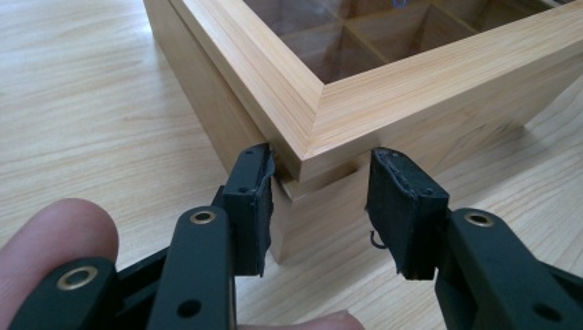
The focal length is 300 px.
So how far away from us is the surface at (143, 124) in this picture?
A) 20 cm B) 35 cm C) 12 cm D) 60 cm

A

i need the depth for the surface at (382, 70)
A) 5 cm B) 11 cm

B

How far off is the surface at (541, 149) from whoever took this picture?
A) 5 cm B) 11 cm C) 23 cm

C

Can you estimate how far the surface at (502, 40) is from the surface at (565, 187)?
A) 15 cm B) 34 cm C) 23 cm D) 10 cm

A

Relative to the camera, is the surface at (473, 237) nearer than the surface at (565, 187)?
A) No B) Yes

B

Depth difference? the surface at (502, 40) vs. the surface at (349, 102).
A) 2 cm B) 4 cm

B

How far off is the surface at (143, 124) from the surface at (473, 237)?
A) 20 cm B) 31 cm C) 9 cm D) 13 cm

A

